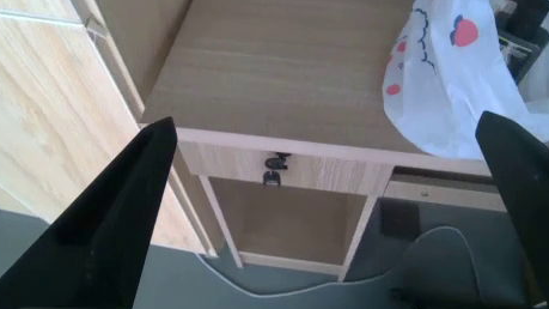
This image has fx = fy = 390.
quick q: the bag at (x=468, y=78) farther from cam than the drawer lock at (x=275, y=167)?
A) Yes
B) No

B

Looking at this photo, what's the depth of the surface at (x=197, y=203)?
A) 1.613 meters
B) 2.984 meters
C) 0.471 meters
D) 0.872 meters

D

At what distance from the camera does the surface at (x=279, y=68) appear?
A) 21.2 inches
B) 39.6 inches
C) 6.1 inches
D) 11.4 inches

A

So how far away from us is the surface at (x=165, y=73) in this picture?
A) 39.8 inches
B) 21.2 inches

B

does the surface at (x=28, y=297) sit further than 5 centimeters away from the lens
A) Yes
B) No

A

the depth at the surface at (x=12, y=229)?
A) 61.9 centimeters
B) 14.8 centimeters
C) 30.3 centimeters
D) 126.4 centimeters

D

